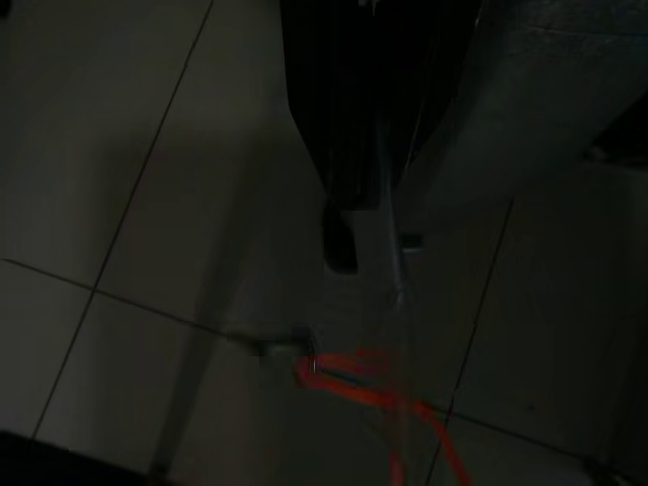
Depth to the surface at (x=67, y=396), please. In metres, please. approximately 0.652 metres
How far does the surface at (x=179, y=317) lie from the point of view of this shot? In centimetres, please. approximately 64.8 centimetres
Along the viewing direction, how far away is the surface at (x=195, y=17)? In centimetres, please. approximately 71.1 centimetres
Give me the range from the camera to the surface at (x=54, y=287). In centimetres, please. approximately 66.7 centimetres
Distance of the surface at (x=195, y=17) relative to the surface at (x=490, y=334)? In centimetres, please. approximately 72.3 centimetres
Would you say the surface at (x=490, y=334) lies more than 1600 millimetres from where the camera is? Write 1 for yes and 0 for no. 0
